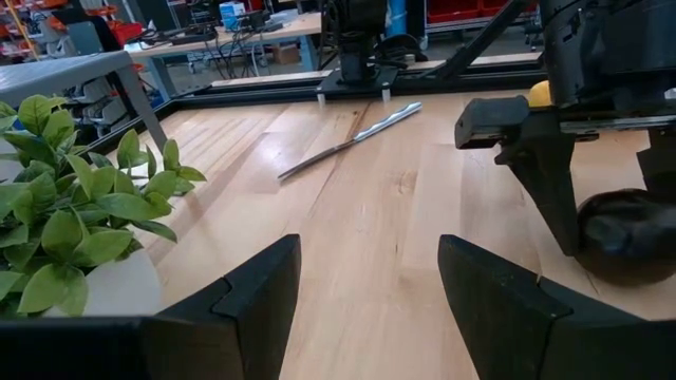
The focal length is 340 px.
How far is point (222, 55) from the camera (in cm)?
193.2
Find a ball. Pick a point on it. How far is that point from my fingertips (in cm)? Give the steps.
Where the fingertips would meet: at (372, 253), depth ≈ 11.0 cm
Ball: at (628, 232), depth ≈ 19.0 cm
Forward = object depth − fingertip depth = 19.0 − 11.0 = 8.0 cm
Right of the fingertips ≈ 15.2 cm
Down from the fingertips ≈ 0.3 cm
Distance = √(forward² + right² + down²) = √(8.0² + 15.2² + 0.3²) = 17.2 cm
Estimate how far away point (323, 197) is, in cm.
33.3
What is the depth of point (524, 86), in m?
0.480
